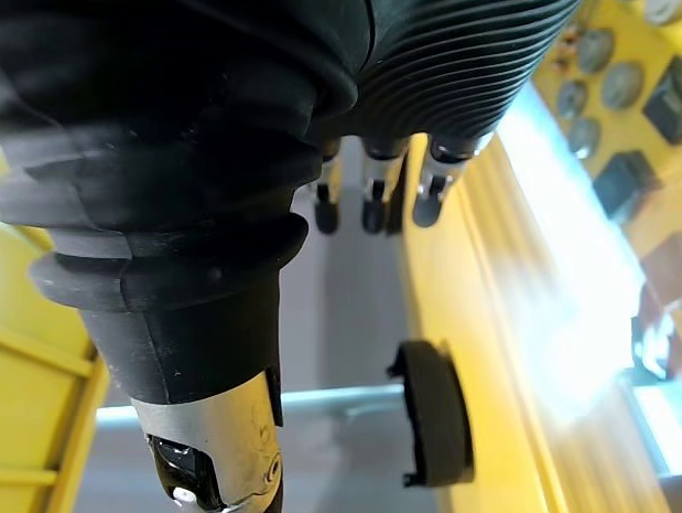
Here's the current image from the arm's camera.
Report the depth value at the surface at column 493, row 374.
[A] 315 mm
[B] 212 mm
B
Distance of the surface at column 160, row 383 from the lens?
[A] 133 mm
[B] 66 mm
B
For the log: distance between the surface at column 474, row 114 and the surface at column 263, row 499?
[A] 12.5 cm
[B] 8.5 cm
A
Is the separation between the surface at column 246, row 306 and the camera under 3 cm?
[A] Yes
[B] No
B
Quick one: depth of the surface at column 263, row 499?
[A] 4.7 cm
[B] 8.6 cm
B
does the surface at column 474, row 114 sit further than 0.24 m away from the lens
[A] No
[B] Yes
A
